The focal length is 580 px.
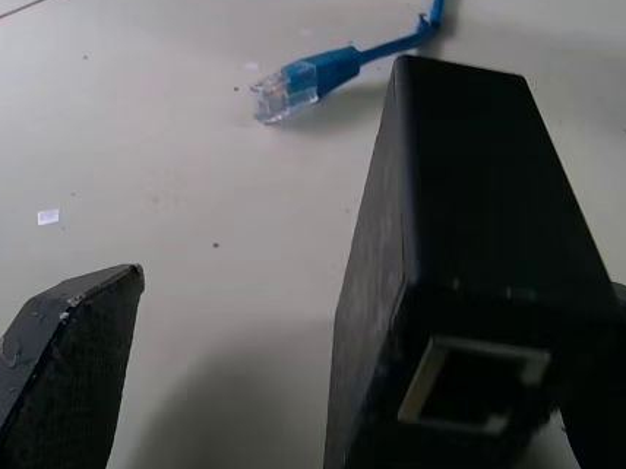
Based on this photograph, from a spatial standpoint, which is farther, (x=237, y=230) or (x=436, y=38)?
(x=436, y=38)

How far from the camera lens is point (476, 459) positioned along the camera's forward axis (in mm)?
67

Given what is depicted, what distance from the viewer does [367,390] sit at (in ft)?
0.208

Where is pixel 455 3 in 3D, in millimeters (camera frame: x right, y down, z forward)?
(60, -97, 246)

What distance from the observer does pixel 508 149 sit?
73 millimetres

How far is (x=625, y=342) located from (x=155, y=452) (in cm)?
7.1

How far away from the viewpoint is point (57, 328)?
68 millimetres

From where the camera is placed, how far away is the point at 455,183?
66 millimetres

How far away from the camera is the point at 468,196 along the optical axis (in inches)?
2.53

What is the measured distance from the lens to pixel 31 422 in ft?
0.196

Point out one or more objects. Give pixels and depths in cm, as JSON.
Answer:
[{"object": "small black box", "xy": [457, 282], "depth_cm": 5.4}]

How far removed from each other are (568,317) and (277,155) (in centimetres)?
11.4

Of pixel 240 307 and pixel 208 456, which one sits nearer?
pixel 208 456

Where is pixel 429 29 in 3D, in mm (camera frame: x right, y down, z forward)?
(43, -77, 220)

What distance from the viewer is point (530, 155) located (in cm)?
7.3

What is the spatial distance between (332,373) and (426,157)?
0.049 metres

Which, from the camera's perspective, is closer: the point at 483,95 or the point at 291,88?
the point at 483,95

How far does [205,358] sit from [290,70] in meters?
0.099
